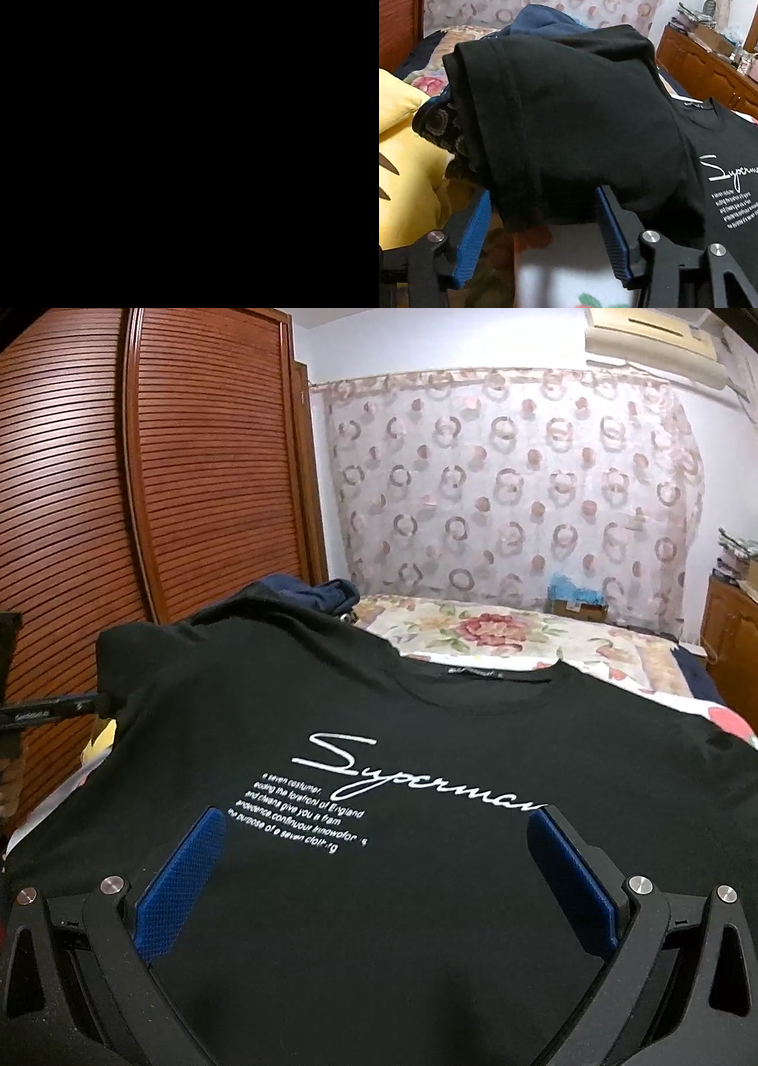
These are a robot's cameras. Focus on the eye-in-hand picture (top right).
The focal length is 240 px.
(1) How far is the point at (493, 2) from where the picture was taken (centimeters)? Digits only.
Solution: 166.8
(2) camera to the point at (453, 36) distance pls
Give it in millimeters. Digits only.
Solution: 972
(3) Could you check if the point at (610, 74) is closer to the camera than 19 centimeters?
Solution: yes
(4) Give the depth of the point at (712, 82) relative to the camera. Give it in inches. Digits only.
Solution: 63.1
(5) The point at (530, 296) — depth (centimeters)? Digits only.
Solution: 12.6
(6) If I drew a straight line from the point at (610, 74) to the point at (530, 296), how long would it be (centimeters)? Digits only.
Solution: 14.9
